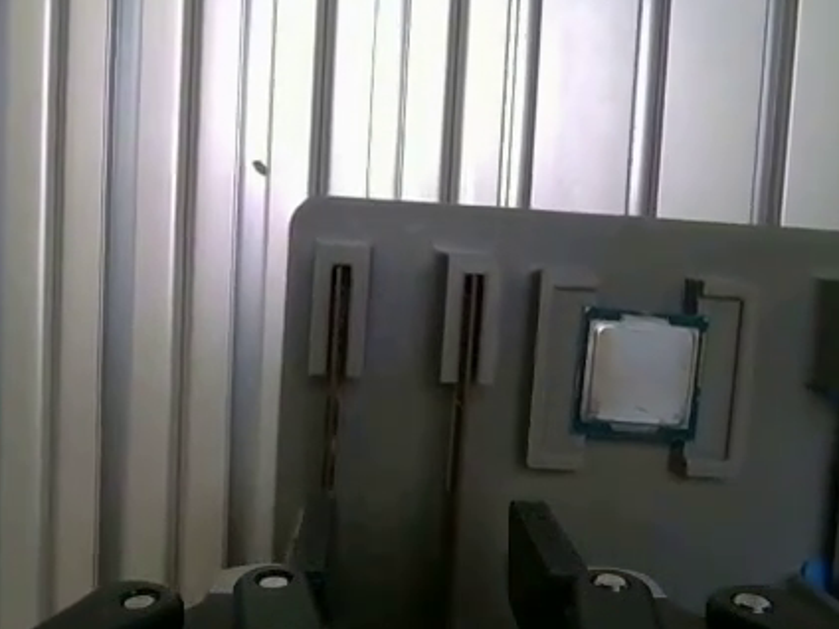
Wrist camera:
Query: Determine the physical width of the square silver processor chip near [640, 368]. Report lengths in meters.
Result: about 0.033 m
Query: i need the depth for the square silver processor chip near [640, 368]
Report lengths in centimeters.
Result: about 22.3 cm
